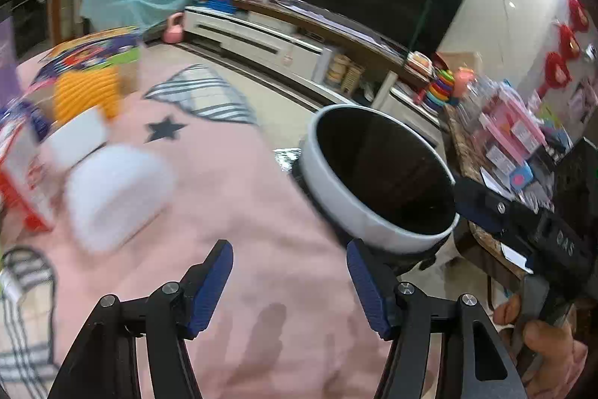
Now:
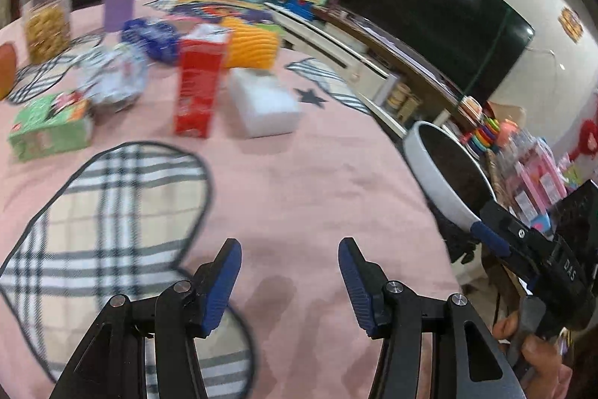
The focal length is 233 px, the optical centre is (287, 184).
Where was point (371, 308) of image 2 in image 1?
on the gripper
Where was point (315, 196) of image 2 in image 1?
[142, 280]
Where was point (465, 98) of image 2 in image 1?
[411, 54]
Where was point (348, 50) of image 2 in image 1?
[275, 35]
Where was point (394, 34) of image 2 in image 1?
[323, 6]
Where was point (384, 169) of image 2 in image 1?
[253, 203]
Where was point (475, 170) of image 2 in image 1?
[421, 148]
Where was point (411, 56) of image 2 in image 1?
[344, 25]
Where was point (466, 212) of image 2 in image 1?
[396, 235]
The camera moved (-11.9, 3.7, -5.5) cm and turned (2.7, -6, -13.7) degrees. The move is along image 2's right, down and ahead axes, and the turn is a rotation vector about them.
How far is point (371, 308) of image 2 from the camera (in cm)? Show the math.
In image 1: it moves with the camera, so can't triangulate
Estimated depth ≈ 6.8 cm
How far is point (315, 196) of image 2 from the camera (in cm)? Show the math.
In image 1: (142, 280)
Lens distortion: too large to triangulate
Estimated depth ≈ 18.7 cm
